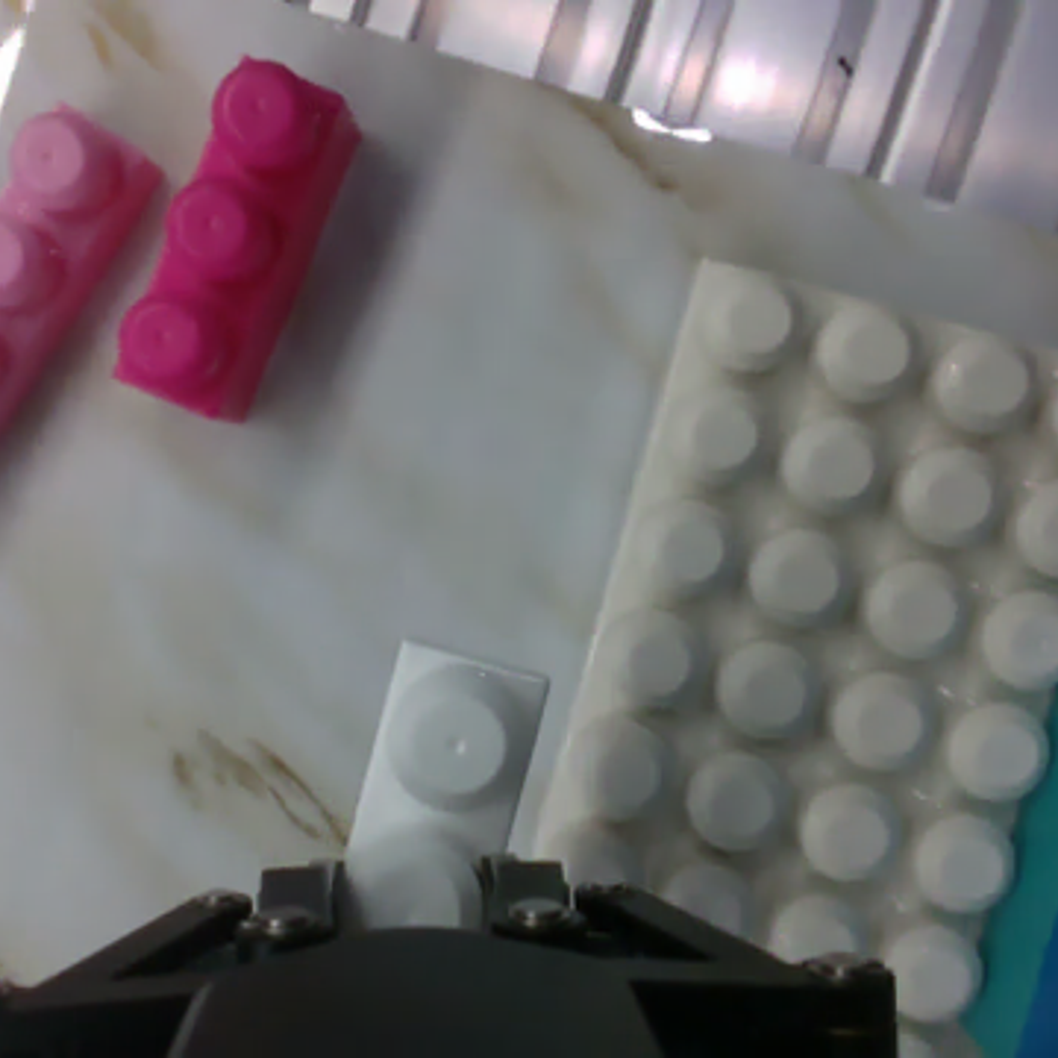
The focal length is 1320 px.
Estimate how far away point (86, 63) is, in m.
0.40
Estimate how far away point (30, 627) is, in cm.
40.4
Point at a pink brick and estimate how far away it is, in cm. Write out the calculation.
Location: (245, 218)
Edges: (172, 400), (304, 79)
Apparent size = √((304 − 172)² + (400 − 79)²) = 347 px
Physical size ≈ 9.0 cm
Depth = focal length × physical size ÷ apparent size = 1320 × 9.0 ÷ 347 = 34.2 cm
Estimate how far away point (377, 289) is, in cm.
39.6
